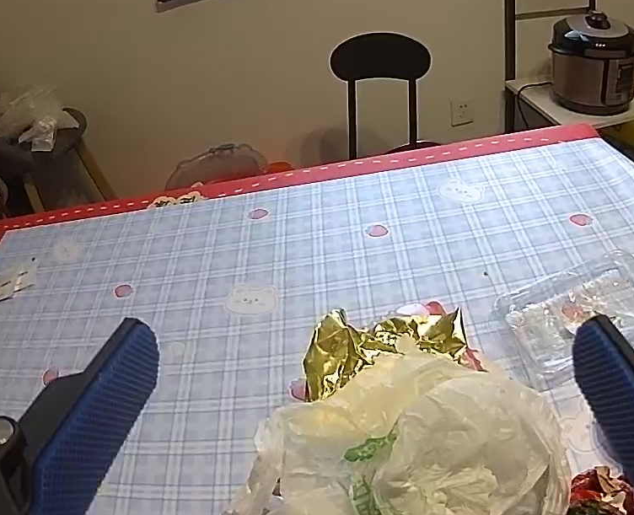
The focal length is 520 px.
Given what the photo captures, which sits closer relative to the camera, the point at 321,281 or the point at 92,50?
the point at 321,281

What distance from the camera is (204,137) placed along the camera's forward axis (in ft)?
4.986

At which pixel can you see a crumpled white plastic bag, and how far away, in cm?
[410, 483], 30.8 cm

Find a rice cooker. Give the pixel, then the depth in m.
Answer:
(595, 66), 1.199 m

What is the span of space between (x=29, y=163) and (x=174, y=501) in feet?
3.324

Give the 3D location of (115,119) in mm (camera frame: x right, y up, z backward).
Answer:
(-605, 390, -1426)

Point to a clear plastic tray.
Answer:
(579,312)

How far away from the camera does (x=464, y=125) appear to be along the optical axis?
5.527 ft

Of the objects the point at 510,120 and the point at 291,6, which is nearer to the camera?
the point at 291,6

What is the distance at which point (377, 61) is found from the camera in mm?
1158

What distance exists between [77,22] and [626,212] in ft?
4.549

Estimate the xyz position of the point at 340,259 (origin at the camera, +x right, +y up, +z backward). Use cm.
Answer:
(2.9, -0.2, -65.1)

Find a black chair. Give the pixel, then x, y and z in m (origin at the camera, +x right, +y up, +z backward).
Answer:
(381, 56), at (0.148, 0.468, -1.148)

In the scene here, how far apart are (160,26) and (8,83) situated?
1.659 feet

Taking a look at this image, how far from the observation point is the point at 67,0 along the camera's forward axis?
1.190 metres

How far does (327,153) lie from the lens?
163.8cm

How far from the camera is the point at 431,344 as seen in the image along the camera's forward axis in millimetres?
415

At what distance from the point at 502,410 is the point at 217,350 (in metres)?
0.342

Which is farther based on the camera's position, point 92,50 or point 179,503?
point 92,50

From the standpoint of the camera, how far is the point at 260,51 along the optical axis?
1.386m

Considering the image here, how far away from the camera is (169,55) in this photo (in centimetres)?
134.3
